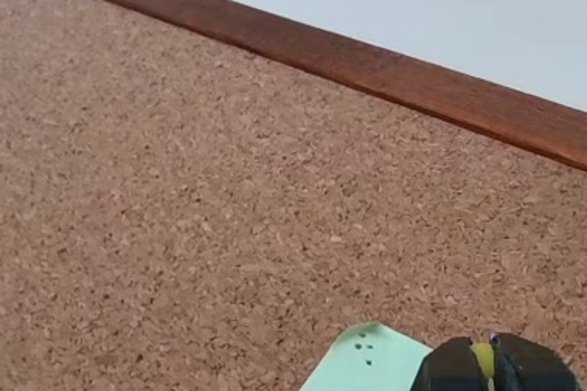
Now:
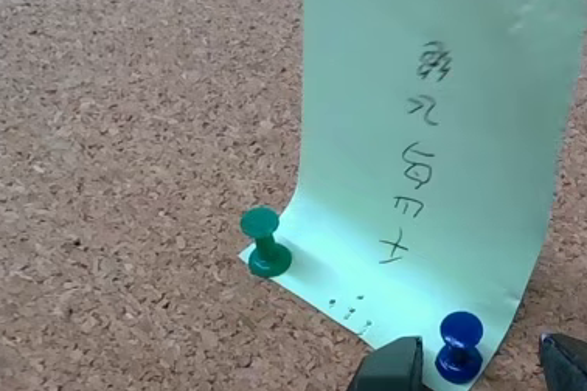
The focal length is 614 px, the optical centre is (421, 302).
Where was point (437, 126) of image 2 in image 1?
moved
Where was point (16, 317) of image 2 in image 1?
out of view
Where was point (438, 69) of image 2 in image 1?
moved
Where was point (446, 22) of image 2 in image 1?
moved
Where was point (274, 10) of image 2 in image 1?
[129, 259]
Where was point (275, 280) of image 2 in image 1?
out of view
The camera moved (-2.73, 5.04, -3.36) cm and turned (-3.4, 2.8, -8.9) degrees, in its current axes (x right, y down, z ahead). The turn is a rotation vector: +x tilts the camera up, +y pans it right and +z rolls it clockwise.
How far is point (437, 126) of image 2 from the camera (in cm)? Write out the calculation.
Same point in image 1: it moved, so can't triangulate
Depth by eye ≈ 9.1 cm
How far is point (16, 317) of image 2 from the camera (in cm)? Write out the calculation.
Same point in image 1: out of view, so can't triangulate
Depth by eye ≈ 10.4 cm
